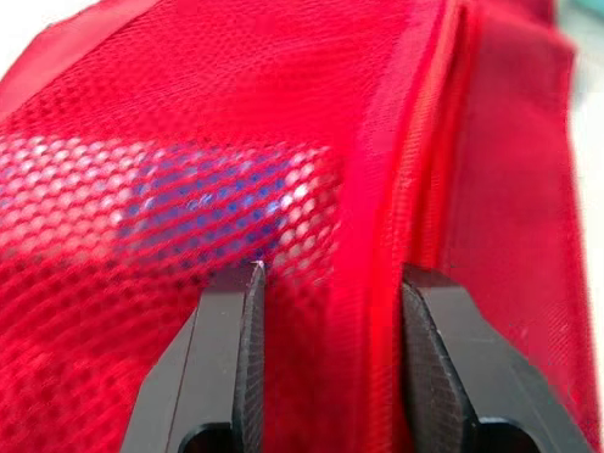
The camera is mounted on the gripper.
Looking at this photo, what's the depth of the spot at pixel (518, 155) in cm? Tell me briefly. 13.9 cm, roughly.
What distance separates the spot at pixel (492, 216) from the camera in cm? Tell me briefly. 12.7 cm or so.
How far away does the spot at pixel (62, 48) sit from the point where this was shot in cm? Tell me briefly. Estimated at 15.4 cm.
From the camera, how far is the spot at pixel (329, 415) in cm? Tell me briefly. Estimated at 7.9 cm.
